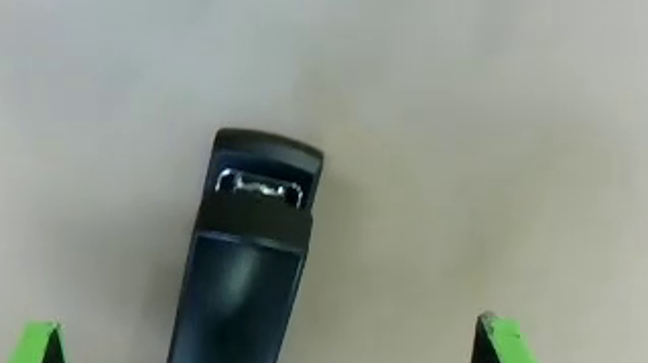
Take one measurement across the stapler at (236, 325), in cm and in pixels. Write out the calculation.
Physical size ≈ 2.6 cm
Opposite edges: (177, 311), (282, 336)
Size in pixels = √((282 - 177)² + (336 - 311)²) = 108 px
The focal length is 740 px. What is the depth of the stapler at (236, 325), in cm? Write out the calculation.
Distance from the camera = focal length · physical size / size in pixels = 740 · 2.6 / 108 = 17.8 cm
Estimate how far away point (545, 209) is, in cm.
21.9
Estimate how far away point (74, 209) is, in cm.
22.8
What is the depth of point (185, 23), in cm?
21.4
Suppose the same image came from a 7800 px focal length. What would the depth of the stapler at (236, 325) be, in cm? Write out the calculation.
Distance from the camera = focal length · physical size / size in pixels = 7800 · 2.6 / 108 = 187.8 cm
